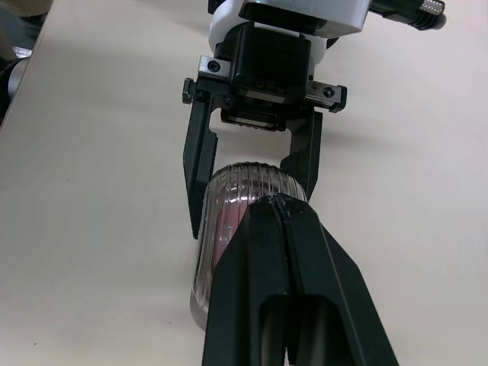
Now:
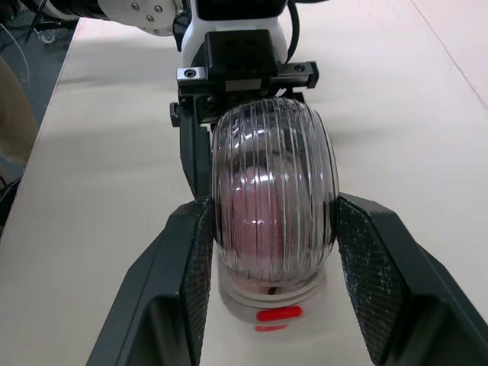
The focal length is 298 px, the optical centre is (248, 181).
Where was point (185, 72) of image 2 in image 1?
[209, 63]
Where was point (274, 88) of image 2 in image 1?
[297, 103]
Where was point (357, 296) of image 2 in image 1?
on the gripper
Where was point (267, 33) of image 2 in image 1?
[308, 47]
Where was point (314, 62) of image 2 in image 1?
[345, 88]
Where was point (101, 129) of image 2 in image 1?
[109, 50]
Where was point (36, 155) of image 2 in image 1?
[35, 61]
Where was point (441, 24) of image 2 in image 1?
out of view
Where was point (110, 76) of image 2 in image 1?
out of view
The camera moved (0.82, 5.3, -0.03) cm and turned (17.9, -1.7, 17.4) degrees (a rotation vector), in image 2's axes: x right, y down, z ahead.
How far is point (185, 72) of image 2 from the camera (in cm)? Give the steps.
Match in image 1: (209, 63)
Lens distortion: small
With the camera's turn undone = (209, 63) rotated by (-17.9, 1.7, -17.4) degrees = (202, 175)
Disparity in y = 175 - 72 = 103 px
Pixels from centre = 175 - 181 = -6 px
Depth = (focal length * move down - pixels from centre * move ahead) / disparity = (298 * 5.3 - (-6) * (-0.03)) / 103 = (1579.4 - 0.18) / 103 = 1579.22 / 103 = 15.3 cm
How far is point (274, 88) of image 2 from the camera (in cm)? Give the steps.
Match in image 1: (297, 103)
Lens distortion: small
With the camera's turn undone = (297, 103) rotated by (-17.9, 1.7, -17.4) degrees = (293, 184)
Disparity in y = 184 - 88 = 96 px
Pixels from centre = 184 - 181 = 3 px
Depth = (focal length * move down - pixels from centre * move ahead) / disparity = (298 * 5.3 - 3 * (-0.03)) / 96 = (1579.4 - (-0.09)) / 96 = 1579.49 / 96 = 16.5 cm
